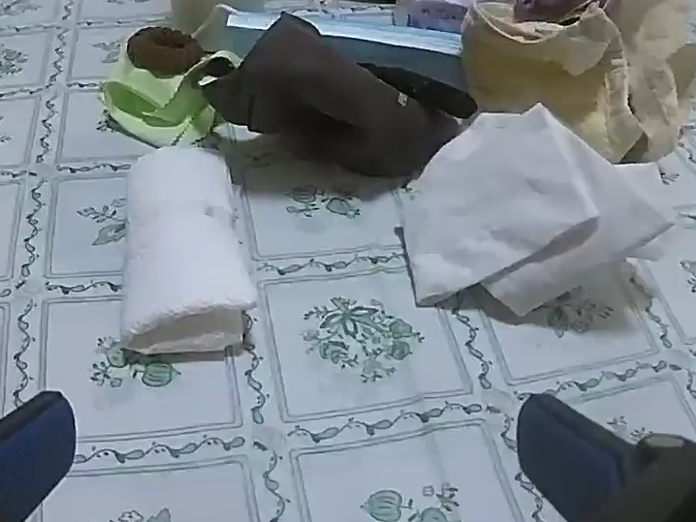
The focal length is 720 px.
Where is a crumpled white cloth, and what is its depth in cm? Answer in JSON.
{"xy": [530, 213], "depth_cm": 31.8}
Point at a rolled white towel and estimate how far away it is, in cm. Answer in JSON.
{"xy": [186, 257], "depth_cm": 31.1}
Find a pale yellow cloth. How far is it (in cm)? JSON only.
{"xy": [588, 68], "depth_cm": 39.3}
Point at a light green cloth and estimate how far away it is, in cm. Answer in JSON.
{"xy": [162, 102], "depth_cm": 42.1}
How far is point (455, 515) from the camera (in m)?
0.260
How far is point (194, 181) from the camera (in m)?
0.352
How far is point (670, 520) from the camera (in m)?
0.071
